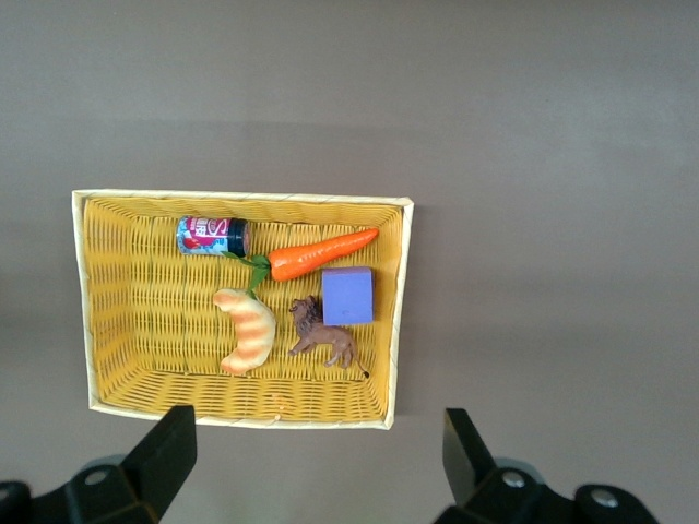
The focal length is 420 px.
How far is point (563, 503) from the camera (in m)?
0.102
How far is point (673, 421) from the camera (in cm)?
60.8
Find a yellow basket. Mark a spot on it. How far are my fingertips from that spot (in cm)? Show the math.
Where the fingertips would meet: pixel (324, 417), depth ≈ 16.4 cm
Yellow basket: pixel (158, 338), depth ≈ 57.9 cm
Ahead = object depth − fingertip depth = 57.9 − 16.4 = 41.5 cm
Right of the fingertips ≈ -25.5 cm
Down from the fingertips ≈ 4.4 cm
Total distance = √(ahead² + right² + down²) = √(41.5² + (-25.5)² + 4.4²) = 48.9 cm
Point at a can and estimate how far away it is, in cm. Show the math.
Position in the image: (200, 235)
Opposite edges: (177, 234), (249, 237)
Size in the image = √((249 − 177)² + (237 − 234)²) = 72 px
Actual size ≈ 8.4 cm
Distance = focal length × actual size ÷ size in the image = 420 × 8.4 ÷ 72 = 49.0 cm
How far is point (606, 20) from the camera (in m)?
0.512
